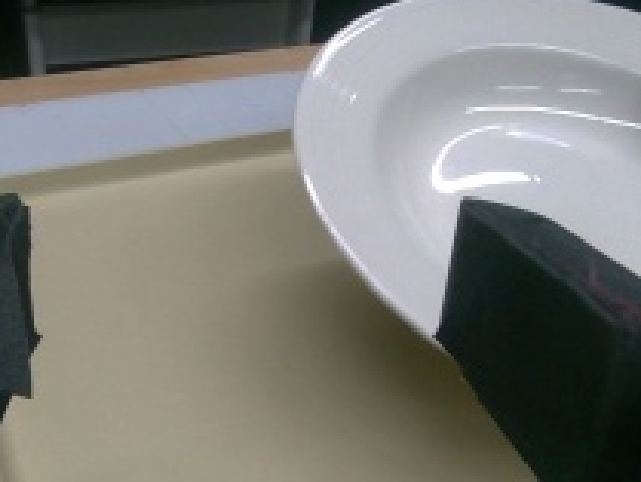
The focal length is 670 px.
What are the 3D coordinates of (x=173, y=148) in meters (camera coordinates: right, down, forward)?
(-0.078, -0.048, 0.347)

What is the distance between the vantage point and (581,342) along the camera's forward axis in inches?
3.38

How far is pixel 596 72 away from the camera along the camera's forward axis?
1.031ft

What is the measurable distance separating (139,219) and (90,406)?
11.7 centimetres

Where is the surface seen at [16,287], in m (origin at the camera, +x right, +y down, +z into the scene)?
(-0.045, 0.007, 0.093)

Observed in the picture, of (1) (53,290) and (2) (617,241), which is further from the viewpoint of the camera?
(2) (617,241)

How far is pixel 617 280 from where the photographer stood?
0.295 ft

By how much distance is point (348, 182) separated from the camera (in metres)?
0.232

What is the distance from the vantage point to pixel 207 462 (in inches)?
7.94

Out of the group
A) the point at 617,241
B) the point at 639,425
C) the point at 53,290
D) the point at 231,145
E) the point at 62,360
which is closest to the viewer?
the point at 639,425

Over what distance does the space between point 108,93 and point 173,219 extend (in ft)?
0.542

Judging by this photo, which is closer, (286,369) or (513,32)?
(286,369)

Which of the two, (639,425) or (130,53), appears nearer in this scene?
(639,425)

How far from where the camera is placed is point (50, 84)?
45.7 centimetres

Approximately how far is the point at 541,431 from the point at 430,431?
14.0 cm

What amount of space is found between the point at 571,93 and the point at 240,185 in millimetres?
155

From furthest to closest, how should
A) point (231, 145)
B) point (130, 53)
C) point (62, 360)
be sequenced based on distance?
point (130, 53) → point (231, 145) → point (62, 360)

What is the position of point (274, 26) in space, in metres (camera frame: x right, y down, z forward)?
(-0.125, -0.552, 1.760)

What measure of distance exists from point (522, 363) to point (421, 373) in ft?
0.517

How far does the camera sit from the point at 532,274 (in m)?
0.093

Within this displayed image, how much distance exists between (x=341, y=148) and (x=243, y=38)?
5.285ft

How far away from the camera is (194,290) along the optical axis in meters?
0.271

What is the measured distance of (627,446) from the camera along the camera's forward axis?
0.279ft
